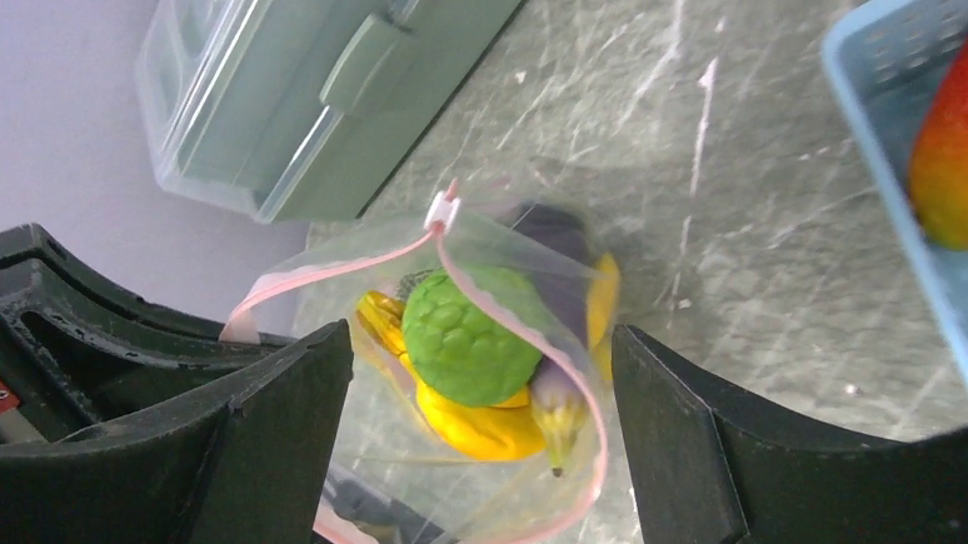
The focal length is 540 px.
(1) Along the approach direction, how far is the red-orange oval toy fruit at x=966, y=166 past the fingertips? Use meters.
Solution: 0.118 meters
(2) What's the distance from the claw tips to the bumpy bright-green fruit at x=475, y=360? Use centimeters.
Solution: 11.3 centimeters
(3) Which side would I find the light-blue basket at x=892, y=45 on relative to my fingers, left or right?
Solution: Right
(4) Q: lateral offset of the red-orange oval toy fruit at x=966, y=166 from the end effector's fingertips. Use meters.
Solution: 0.224 meters to the right
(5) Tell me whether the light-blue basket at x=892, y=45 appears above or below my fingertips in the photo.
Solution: Above
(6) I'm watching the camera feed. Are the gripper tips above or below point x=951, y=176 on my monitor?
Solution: Below
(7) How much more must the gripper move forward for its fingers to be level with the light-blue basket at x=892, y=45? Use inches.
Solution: 7.2 inches
